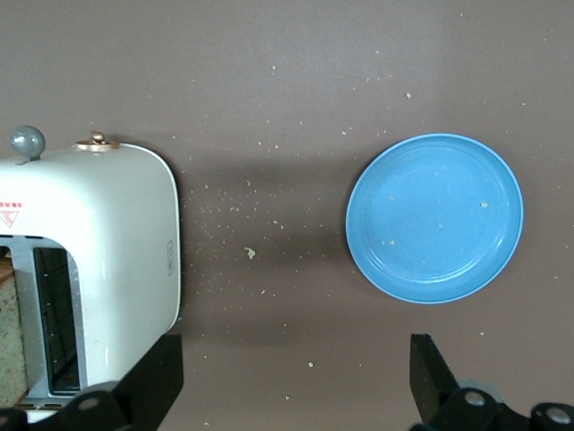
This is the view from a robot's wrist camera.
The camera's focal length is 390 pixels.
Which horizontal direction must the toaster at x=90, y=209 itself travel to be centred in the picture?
right
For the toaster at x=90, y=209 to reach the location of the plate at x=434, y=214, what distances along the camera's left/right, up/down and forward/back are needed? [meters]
right: 0.303, down: 0.011 and forward: 0.162
